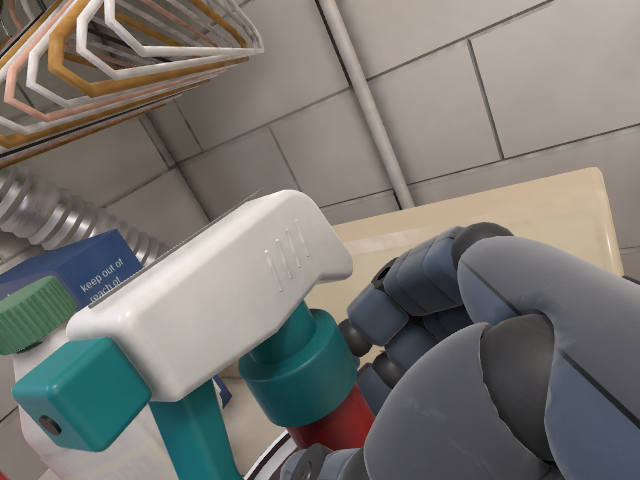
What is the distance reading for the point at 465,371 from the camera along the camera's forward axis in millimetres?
68

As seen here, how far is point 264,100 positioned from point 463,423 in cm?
83.9

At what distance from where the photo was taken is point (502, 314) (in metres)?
0.079

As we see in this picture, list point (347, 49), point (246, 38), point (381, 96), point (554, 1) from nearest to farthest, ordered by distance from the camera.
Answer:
point (554, 1), point (347, 49), point (381, 96), point (246, 38)

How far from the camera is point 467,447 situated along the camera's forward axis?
65mm

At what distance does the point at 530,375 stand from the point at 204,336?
0.062 meters

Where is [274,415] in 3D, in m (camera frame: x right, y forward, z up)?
(-0.013, 0.122, -0.051)

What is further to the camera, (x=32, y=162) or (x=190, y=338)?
(x=32, y=162)

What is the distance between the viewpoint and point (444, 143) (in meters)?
0.732

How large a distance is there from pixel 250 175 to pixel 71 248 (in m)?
0.506

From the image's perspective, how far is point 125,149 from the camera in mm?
923

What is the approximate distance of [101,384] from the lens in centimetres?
7.3

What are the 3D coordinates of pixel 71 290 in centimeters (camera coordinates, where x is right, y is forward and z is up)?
(-25.3, 42.5, -5.1)

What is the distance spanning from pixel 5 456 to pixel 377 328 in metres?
0.793

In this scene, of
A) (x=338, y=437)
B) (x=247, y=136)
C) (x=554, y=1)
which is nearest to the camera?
(x=338, y=437)

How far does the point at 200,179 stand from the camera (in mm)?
1024

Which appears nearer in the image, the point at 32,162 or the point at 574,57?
the point at 574,57

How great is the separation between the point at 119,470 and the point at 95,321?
0.337m

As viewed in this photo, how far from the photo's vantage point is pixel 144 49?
0.971ft

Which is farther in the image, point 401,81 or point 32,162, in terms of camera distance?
point 32,162

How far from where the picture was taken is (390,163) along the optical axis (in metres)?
0.760

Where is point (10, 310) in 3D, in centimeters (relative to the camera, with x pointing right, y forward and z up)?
(-22.7, 30.6, -5.2)
